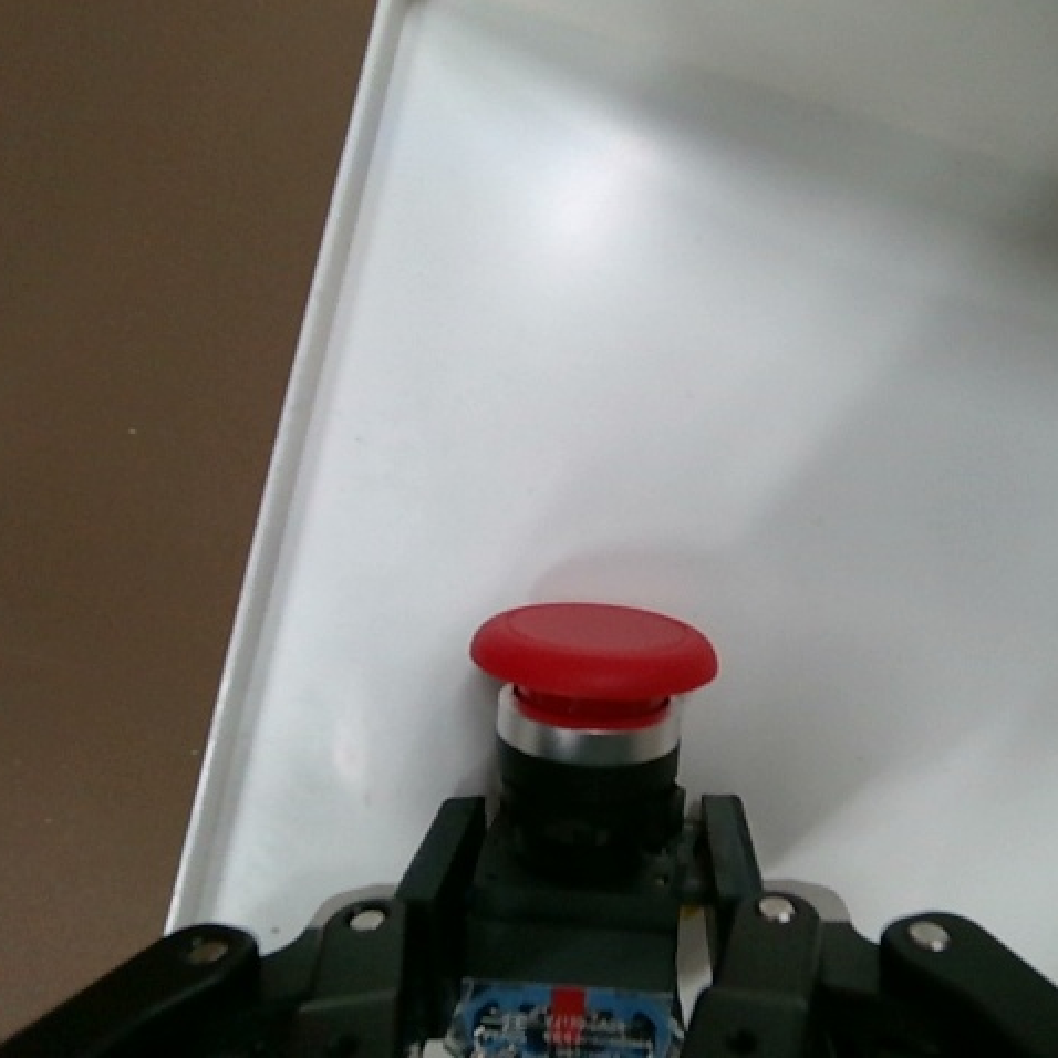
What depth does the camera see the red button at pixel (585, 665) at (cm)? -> Its depth is about 12.3 cm.
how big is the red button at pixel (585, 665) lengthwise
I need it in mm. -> It's about 37 mm long.
